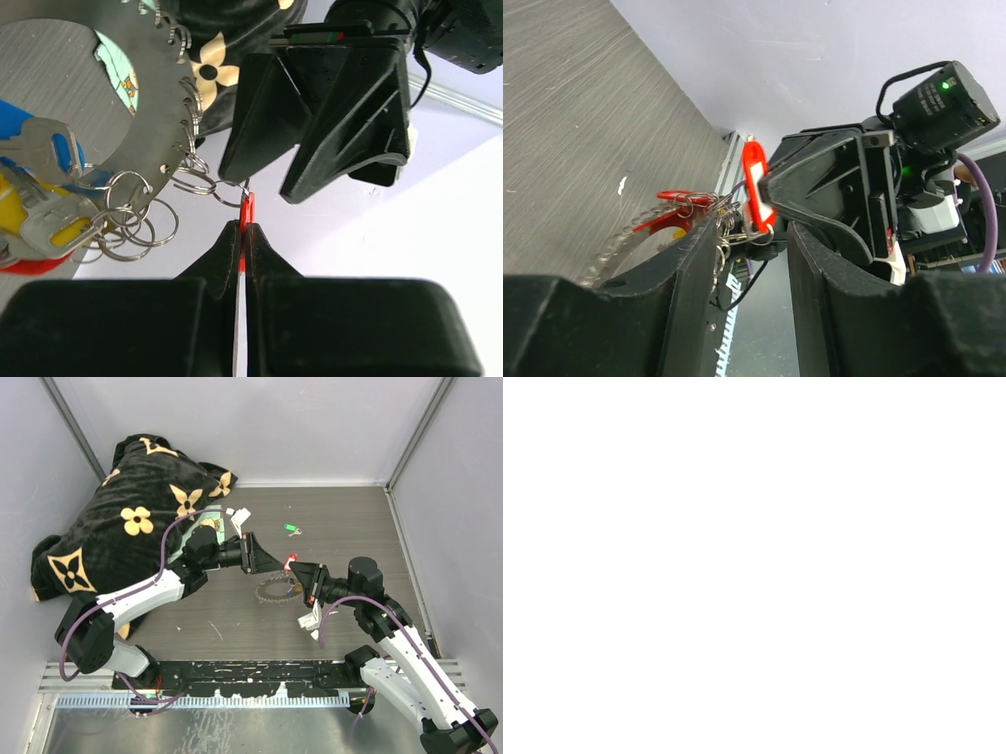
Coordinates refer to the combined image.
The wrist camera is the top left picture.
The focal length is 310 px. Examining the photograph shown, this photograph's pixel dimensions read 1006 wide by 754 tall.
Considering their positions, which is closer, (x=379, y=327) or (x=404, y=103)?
(x=379, y=327)

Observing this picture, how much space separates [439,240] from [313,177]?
2.539 feet

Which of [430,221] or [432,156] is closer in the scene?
[430,221]

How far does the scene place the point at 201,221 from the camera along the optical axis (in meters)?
0.714

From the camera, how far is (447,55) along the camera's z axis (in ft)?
0.708

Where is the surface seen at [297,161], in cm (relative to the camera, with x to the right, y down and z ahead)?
(2.2, -1.4, 13.8)

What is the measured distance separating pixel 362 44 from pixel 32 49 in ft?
1.118

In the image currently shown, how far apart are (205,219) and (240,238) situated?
0.606 m

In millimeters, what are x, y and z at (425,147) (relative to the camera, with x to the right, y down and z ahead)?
(490, -123, 842)

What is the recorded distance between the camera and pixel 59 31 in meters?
0.346

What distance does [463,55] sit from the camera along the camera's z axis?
0.212 metres

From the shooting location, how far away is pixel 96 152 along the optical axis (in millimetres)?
518

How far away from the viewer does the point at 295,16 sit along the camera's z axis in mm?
554

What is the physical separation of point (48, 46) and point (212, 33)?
0.261 m

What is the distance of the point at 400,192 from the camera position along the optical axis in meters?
0.793

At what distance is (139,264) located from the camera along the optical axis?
0.667 meters

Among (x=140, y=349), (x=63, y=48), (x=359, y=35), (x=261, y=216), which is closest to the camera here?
(x=140, y=349)
